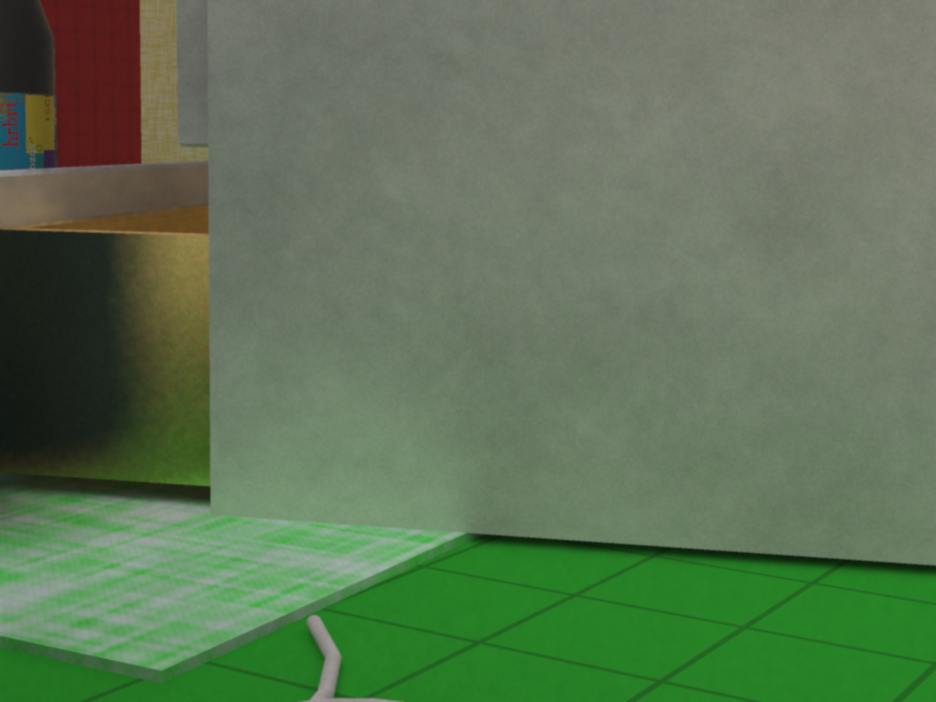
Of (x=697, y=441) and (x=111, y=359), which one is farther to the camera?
(x=111, y=359)

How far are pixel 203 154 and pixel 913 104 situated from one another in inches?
46.33

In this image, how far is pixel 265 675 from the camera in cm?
31.0

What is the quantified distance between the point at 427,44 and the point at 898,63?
0.112 metres

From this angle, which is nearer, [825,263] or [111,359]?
[825,263]

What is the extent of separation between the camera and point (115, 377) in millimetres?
437

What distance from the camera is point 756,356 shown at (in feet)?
1.280

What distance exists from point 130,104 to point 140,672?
139.13 inches

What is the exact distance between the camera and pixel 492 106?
1.298 feet

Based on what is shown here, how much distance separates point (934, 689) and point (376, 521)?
157 mm

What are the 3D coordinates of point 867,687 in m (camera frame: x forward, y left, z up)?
(0.309, -0.077, -0.064)

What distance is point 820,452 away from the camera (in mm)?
390

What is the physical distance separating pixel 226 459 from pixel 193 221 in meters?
0.163

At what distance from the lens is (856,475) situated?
38.9 centimetres

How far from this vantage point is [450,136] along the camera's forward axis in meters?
0.399

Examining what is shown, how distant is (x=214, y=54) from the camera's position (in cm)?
40.9

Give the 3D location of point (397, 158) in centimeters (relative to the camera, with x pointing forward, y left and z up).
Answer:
(40.2, 1.8, 4.8)

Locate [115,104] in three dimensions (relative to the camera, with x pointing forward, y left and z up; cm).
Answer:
(366.9, 80.0, 55.9)

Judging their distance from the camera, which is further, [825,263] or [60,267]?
[60,267]

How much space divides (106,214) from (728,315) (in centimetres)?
21.9

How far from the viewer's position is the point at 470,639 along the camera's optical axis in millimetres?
334
